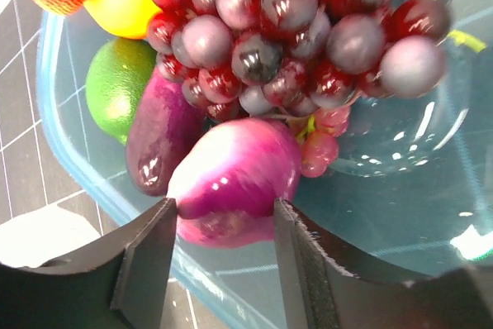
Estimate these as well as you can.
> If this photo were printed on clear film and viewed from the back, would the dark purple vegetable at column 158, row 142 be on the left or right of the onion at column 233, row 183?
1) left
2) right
2
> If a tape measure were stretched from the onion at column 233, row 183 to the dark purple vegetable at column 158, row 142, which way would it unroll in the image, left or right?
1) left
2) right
1
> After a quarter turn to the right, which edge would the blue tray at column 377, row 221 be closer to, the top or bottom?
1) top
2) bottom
2
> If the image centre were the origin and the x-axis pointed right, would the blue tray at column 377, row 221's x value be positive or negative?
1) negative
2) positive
2
